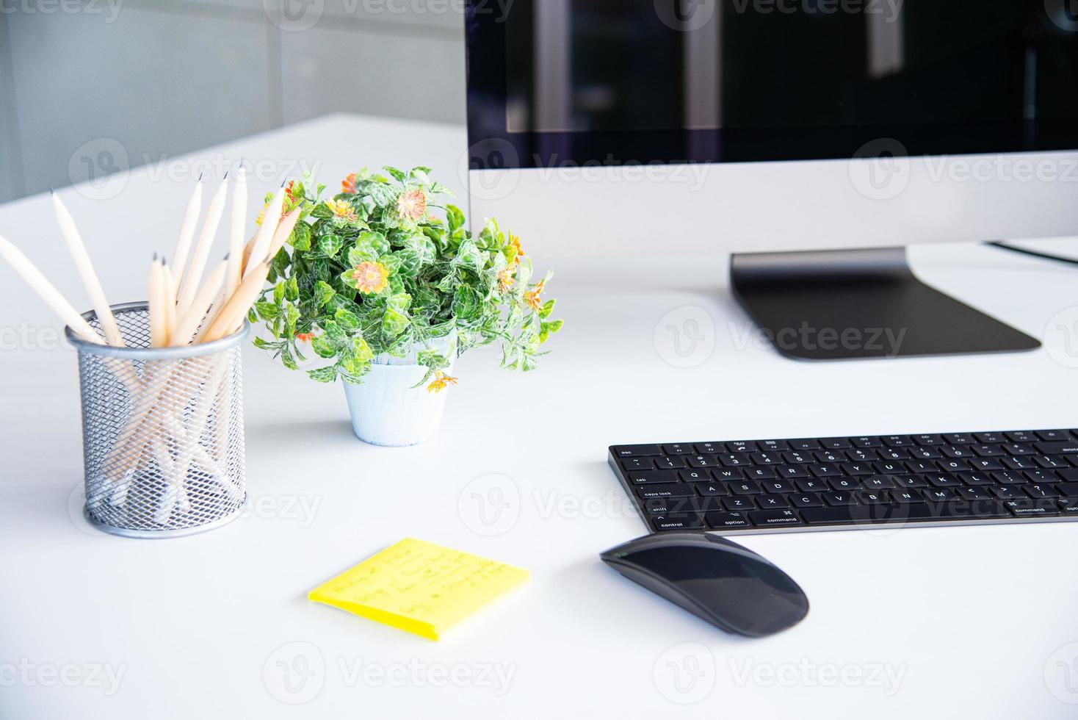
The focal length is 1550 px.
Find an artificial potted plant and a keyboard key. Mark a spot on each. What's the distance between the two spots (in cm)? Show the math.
Artificial potted plant: pixel (398, 299), depth ≈ 82.3 cm
Keyboard key: pixel (681, 505), depth ≈ 78.2 cm
Gap across the image ≈ 18.0 cm
Depth gap = 82.3 − 78.2 = 4.1 cm
Total distance = √(gap across the image² + depth gap²) = √(18.0² + 4.1²) = 18.5 cm
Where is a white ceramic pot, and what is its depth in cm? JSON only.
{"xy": [398, 399], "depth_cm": 86.7}
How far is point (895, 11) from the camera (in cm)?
107.4
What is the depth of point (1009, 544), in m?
0.766
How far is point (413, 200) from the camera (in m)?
0.853
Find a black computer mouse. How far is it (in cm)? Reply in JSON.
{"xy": [714, 580], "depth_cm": 70.2}
